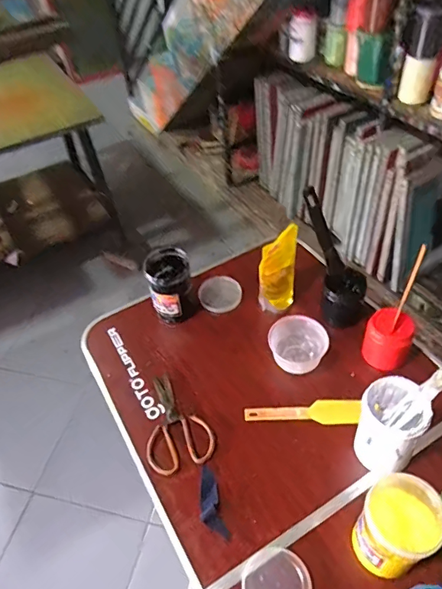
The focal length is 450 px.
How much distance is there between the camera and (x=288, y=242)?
0.899 meters

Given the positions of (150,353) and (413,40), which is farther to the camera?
(413,40)

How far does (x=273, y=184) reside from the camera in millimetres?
2141

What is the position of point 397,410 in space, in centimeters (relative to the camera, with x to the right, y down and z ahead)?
(28.1, 18.4, 71.1)

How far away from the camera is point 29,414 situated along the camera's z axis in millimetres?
1687

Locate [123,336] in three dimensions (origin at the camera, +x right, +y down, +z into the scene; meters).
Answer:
(-0.219, 0.095, 1.010)

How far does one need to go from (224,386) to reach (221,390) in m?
0.011

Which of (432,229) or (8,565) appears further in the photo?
(432,229)

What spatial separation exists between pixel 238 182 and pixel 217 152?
0.695ft

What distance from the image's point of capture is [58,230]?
2032mm

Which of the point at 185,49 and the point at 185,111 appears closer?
the point at 185,49

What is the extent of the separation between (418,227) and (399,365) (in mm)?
1006

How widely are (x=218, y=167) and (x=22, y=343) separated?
1373 millimetres

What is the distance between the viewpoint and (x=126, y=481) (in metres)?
1.469

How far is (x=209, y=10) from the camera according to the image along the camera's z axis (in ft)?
5.871

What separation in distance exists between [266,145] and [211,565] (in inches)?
71.99

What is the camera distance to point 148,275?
2.998 ft

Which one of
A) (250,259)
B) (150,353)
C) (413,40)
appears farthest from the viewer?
(413,40)

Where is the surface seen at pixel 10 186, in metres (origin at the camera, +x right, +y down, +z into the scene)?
(-1.037, -0.535, 2.210)

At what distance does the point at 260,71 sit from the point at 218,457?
5.505 feet

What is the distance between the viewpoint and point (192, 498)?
0.744 metres

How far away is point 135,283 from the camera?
2106 millimetres

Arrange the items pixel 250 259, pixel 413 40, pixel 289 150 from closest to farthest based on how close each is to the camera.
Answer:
pixel 250 259 → pixel 413 40 → pixel 289 150
